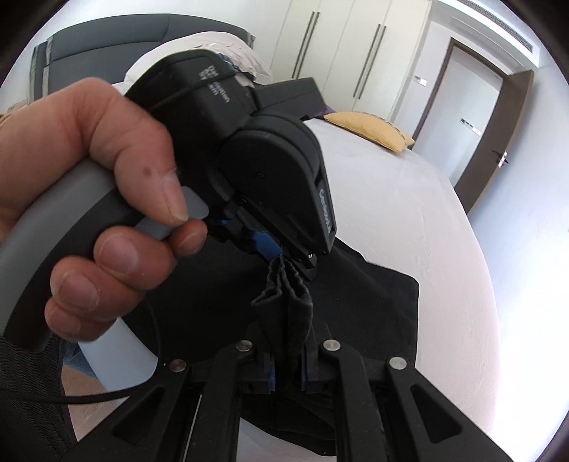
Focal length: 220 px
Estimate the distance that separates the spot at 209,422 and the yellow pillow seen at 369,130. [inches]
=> 42.9
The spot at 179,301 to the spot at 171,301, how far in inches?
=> 0.3
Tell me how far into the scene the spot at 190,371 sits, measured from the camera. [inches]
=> 2.7
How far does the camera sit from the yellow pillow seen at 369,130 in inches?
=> 33.9
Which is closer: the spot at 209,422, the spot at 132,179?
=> spot at 209,422
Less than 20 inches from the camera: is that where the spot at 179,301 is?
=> yep
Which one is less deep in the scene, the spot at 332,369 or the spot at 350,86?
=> spot at 332,369
